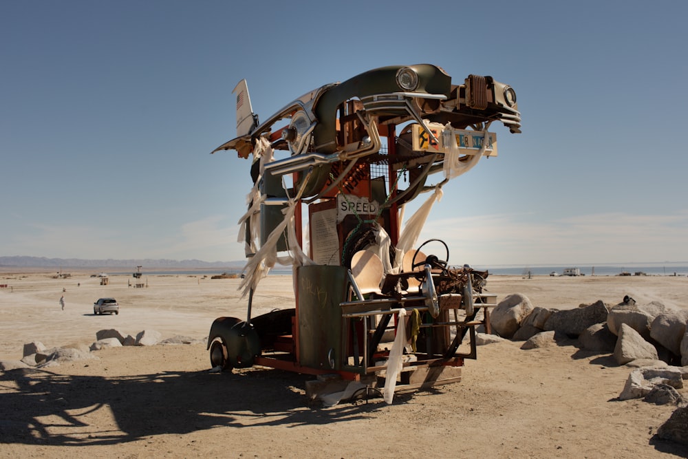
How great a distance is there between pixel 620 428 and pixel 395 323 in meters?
3.22

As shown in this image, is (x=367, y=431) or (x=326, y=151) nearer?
(x=367, y=431)

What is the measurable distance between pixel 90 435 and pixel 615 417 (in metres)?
6.77

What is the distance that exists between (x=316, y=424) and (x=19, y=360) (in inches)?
434

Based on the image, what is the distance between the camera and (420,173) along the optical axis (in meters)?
10.8

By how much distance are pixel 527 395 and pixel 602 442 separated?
103 inches

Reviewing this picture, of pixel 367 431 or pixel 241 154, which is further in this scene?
pixel 241 154

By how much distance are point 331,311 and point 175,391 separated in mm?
3435

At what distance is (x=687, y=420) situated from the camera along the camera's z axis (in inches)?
230

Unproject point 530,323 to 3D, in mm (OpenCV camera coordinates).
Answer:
(4854, 2440, 14703)

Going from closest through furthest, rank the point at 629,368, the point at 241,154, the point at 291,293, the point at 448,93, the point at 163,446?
1. the point at 163,446
2. the point at 448,93
3. the point at 629,368
4. the point at 241,154
5. the point at 291,293

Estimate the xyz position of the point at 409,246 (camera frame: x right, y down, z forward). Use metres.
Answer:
(1.20, 0.30, 10.28)

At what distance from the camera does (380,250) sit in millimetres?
9969

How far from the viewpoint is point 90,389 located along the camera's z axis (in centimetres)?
1023

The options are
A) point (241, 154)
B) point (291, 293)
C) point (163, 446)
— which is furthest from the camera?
point (291, 293)

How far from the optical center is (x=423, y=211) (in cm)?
1005

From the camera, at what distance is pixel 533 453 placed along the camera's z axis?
238 inches

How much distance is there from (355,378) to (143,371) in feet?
18.5

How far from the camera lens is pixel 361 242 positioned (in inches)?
384

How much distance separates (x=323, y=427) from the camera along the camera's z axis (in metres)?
7.43

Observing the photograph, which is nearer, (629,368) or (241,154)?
(629,368)

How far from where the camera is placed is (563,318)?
44.6ft

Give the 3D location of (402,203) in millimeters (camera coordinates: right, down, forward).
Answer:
(1165, -518, 11164)
